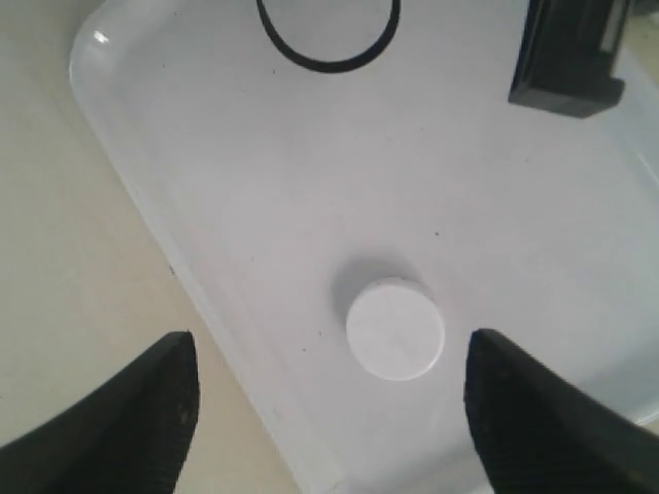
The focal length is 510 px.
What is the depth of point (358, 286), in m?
0.228
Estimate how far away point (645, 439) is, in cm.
7.4
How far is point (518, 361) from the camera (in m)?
0.099
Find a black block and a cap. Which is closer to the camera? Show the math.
Black block: pixel (566, 62), depth ≈ 10.9 cm
Cap: pixel (396, 328), depth ≈ 21.6 cm
Comparison: 10.9 < 21.6
Closer to the camera: black block
